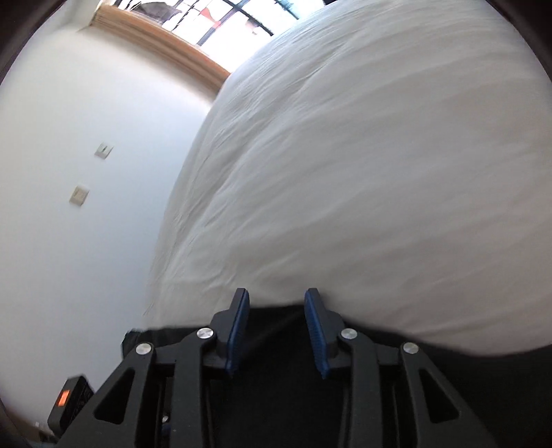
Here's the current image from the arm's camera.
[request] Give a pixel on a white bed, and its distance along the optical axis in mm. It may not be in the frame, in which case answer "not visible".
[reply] (362, 154), 144 mm
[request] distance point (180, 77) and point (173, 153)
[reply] Approx. 983 mm
